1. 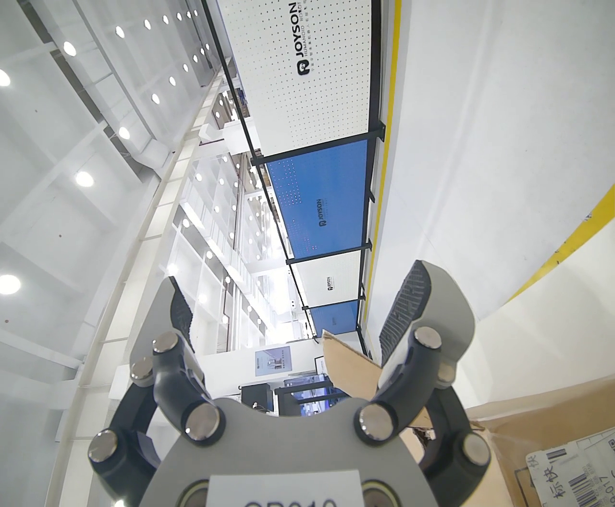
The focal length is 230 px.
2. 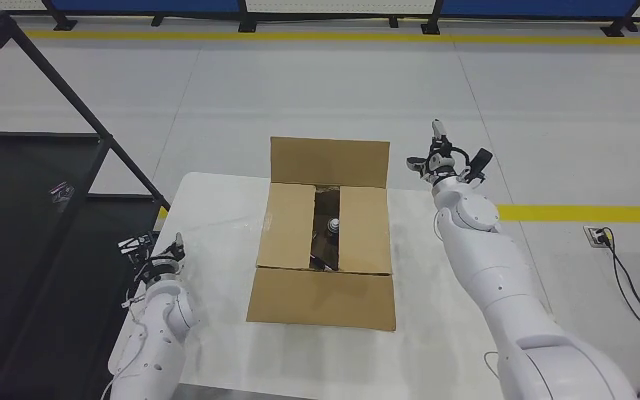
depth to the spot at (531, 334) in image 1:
25.9 centimetres
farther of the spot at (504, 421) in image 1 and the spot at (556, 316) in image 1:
the spot at (556, 316) in image 1
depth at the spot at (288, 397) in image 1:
88.6 centimetres
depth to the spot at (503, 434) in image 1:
12.9 centimetres
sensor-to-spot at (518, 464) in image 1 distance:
12.0 centimetres
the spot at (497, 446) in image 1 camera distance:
12.7 centimetres
